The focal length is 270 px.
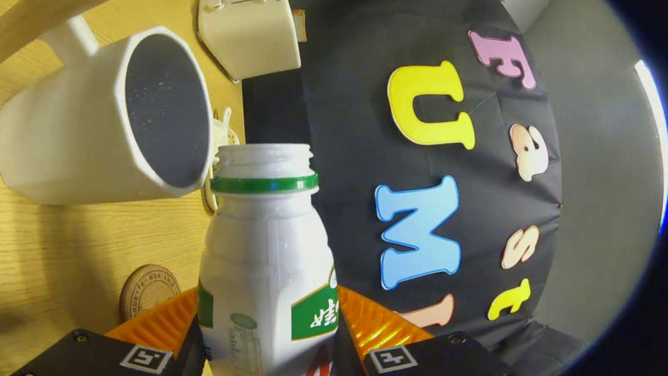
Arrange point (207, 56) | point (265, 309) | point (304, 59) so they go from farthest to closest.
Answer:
point (304, 59), point (207, 56), point (265, 309)

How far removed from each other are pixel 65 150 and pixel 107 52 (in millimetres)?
44

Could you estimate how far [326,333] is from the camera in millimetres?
96

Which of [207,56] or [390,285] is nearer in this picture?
[207,56]

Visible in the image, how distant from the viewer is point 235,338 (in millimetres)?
83

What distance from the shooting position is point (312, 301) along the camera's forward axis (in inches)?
3.54

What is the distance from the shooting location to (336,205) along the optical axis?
70.3 cm

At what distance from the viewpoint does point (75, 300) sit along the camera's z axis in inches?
3.83

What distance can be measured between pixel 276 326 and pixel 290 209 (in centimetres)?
4.8

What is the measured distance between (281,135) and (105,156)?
63.7cm

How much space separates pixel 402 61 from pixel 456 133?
0.277 metres

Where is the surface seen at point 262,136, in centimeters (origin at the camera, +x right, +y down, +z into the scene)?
(-18.1, -15.3, 67.8)

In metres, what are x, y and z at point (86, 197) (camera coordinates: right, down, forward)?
(-0.101, 0.006, 0.078)

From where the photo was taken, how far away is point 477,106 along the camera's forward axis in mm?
723

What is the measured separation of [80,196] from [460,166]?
0.806 meters

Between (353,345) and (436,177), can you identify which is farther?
(436,177)

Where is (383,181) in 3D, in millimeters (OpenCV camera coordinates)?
(131, -18, 709)

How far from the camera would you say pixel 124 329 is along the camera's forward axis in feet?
0.230

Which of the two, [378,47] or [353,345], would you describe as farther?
[378,47]

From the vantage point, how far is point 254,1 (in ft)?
0.980

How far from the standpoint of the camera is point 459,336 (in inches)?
3.23

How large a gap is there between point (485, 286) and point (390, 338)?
0.897 meters

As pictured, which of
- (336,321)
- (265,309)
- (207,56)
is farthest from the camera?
(207,56)
